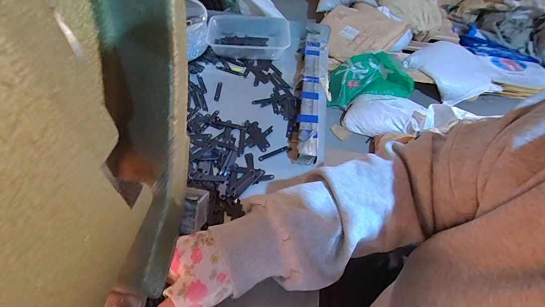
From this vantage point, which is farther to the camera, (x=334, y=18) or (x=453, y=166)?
(x=334, y=18)

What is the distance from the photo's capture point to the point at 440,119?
147.8cm

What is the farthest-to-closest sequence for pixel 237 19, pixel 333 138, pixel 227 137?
pixel 333 138
pixel 237 19
pixel 227 137

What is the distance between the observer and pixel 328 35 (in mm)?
617

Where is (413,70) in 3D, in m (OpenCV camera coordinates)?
(0.875, -0.514, 1.786)

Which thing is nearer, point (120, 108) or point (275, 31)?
point (120, 108)

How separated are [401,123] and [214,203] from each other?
4.503 feet

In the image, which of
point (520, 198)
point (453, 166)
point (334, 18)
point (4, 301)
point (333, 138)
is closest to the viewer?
point (4, 301)

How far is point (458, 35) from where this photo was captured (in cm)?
220.4

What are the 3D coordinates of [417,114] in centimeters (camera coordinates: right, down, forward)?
(81.6, -22.0, 161.9)

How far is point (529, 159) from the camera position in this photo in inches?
8.28

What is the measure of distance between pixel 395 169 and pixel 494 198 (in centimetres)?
8.8

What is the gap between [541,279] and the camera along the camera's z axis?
0.188 metres

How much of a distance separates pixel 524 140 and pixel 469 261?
0.108 metres

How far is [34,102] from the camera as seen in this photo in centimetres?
6.1

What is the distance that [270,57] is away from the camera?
0.583m

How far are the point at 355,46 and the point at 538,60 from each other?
4.550 feet

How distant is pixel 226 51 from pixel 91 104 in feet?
1.730

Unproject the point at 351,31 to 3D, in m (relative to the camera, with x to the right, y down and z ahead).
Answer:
(0.522, -0.803, 1.892)

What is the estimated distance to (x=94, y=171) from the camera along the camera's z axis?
0.275ft

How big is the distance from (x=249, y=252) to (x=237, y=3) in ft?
6.035

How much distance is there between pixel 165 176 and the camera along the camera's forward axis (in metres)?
0.137

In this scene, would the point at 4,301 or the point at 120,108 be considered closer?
the point at 4,301
